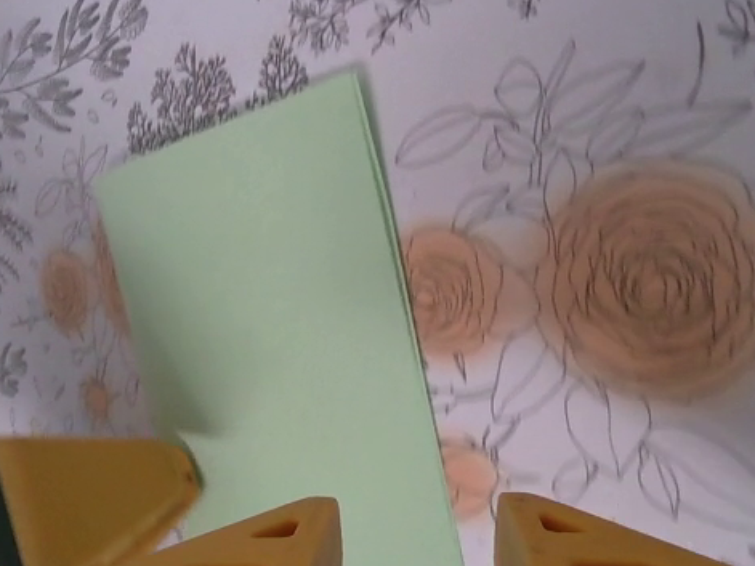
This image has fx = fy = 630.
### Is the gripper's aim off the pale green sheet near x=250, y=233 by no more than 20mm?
no

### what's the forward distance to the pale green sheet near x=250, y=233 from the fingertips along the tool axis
approx. 7.8cm

